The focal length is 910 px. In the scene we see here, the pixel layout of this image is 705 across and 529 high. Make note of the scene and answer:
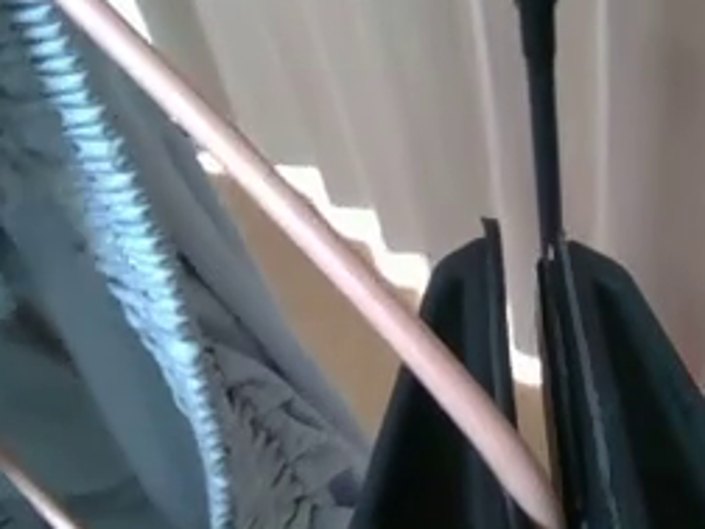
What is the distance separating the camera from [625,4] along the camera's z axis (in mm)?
742

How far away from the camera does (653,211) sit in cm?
88.9

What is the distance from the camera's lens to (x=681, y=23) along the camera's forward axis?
0.72 metres

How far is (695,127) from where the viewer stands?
78.9 centimetres

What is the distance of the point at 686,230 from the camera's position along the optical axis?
88.3 centimetres

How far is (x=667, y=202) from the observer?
0.87 metres

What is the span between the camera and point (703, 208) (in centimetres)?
85.2

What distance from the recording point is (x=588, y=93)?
2.746 ft
